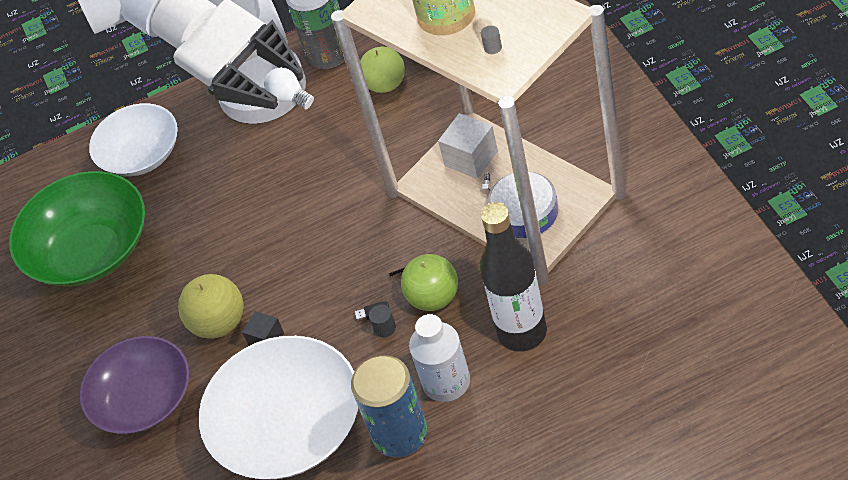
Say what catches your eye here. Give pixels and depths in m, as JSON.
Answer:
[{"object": "bowl", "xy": [278, 407], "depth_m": 1.847}]

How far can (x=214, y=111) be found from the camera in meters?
2.16

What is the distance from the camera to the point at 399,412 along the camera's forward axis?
170.7 cm

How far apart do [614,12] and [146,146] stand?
1232mm

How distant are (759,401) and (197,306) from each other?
2.200 feet

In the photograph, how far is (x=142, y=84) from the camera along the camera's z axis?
10.419 ft

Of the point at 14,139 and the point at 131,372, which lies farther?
the point at 14,139

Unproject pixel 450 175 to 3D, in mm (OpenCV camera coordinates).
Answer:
(34, -83, 2005)

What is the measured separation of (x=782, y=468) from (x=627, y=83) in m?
0.60

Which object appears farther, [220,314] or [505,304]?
[220,314]

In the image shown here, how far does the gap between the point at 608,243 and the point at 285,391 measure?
0.43 meters

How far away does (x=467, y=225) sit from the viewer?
195.1 cm

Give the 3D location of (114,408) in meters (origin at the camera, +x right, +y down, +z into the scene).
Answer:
(-0.376, 0.205, 1.889)

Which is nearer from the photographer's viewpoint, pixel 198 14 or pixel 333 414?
pixel 198 14

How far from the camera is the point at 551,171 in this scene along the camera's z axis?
1.98 metres

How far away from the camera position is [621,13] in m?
3.06

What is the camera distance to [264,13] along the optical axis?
202.7 cm

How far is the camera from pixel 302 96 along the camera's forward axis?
1.65 metres
